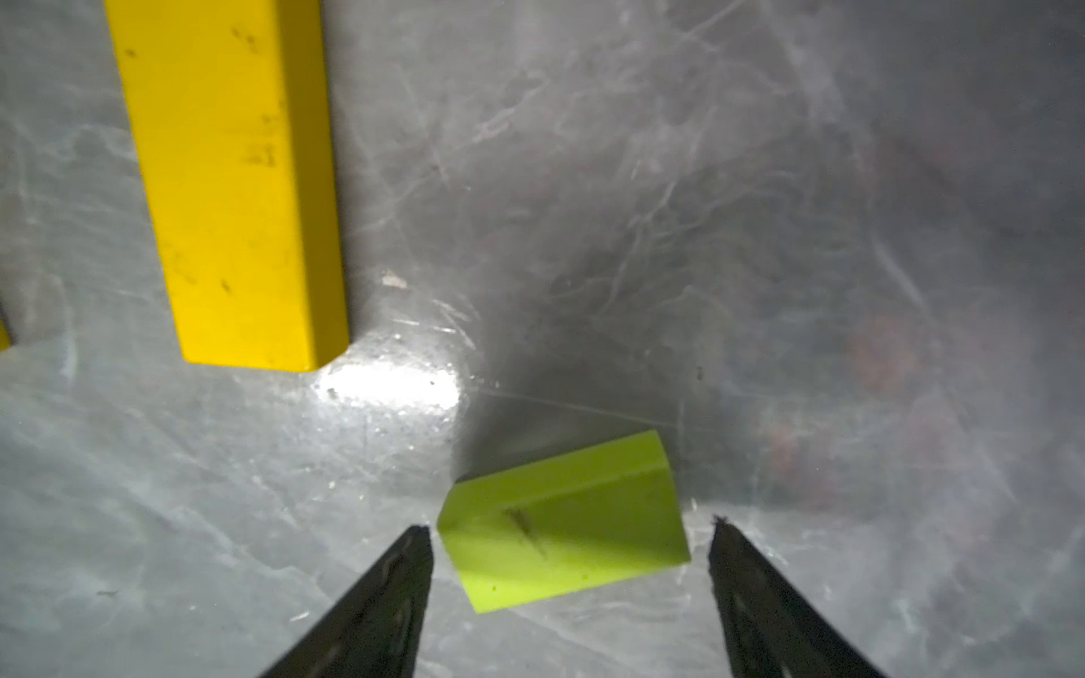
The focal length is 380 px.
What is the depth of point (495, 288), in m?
0.092
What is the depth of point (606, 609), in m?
0.122
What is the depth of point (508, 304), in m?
0.093
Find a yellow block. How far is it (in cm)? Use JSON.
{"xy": [220, 64], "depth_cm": 6.8}
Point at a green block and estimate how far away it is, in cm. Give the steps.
Location: (567, 524)
Edges: (450, 555), (675, 495)
Span in pixels = √((675 − 450)² + (555 − 495)²) = 233 px
Actual span ≈ 5.8 cm
Distance from the camera = focal length × actual span ÷ span in pixels = 380 × 5.8 ÷ 233 = 9.5 cm
